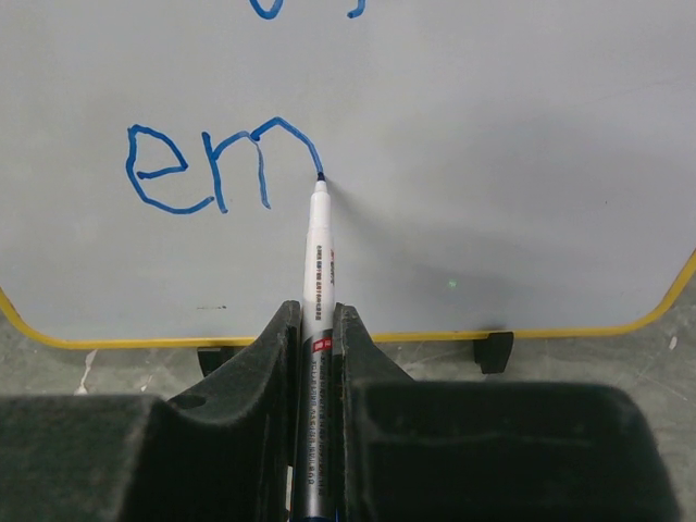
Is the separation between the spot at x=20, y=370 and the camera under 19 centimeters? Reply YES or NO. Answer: NO
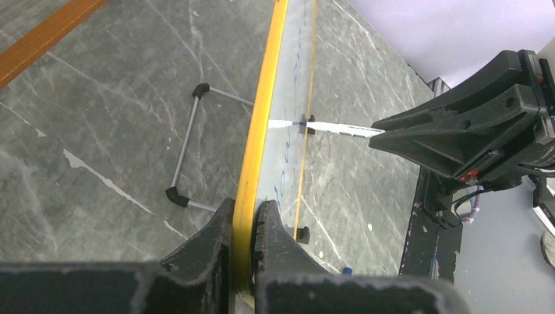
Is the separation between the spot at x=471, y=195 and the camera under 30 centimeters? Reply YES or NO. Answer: NO
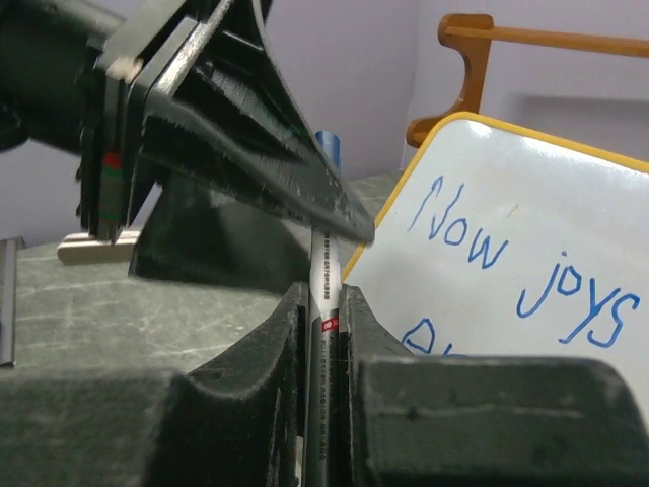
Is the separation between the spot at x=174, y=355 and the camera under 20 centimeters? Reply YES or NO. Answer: NO
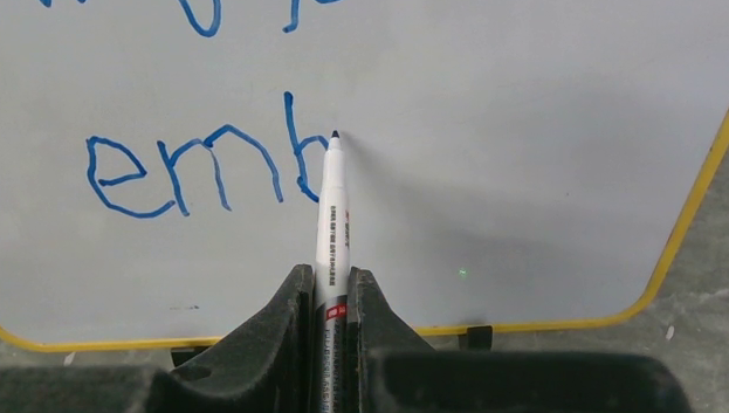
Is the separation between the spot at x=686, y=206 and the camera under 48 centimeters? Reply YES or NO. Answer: YES
